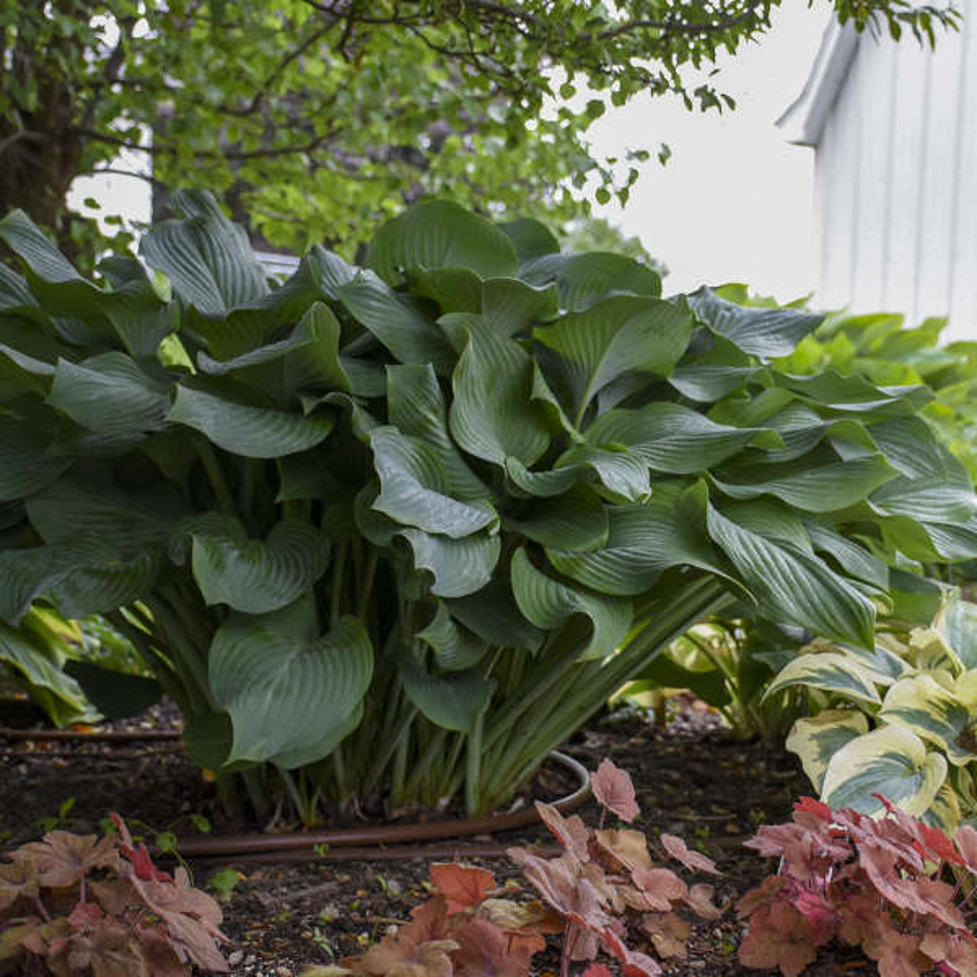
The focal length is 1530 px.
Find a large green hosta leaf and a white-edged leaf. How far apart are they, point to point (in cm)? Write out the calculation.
Large green hosta leaf: pixel (671, 437), depth ≈ 231.7 cm
White-edged leaf: pixel (883, 772), depth ≈ 228.3 cm
Offset in the image plane ≈ 58.9 cm
Depth offset = 231.7 − 228.3 = 3.4 cm
Distance = √(offset in the image plane² + depth offset²) = √(58.9² + 3.4²) = 59.0 cm
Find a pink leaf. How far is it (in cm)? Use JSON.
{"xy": [614, 790], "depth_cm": 210.7}
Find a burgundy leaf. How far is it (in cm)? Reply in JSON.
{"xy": [67, 857], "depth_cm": 196.0}
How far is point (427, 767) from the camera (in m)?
2.446
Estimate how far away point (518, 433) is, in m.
2.277
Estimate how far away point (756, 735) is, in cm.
311.8
